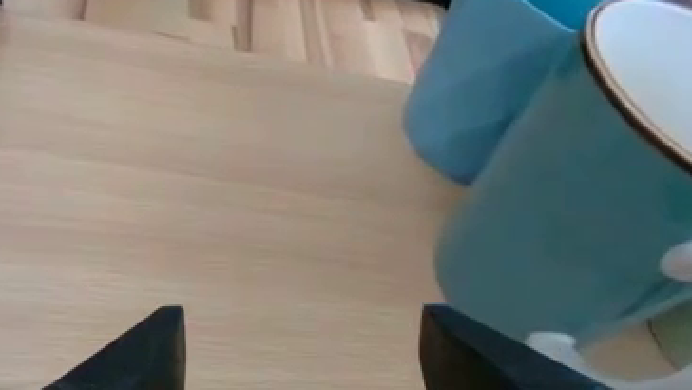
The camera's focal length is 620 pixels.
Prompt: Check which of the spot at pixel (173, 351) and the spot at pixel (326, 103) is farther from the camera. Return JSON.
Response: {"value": "spot at pixel (326, 103)"}

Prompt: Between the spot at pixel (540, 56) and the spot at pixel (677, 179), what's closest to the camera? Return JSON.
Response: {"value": "spot at pixel (677, 179)"}

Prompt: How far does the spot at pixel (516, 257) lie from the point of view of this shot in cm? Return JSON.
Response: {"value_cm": 23.6}

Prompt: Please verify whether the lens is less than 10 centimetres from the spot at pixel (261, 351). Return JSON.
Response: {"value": false}

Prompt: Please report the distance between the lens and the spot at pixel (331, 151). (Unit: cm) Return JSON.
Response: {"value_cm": 31.2}

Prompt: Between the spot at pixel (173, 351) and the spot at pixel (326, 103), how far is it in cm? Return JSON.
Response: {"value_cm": 25.7}

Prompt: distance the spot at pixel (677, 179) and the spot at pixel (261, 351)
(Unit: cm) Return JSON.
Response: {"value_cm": 14.3}

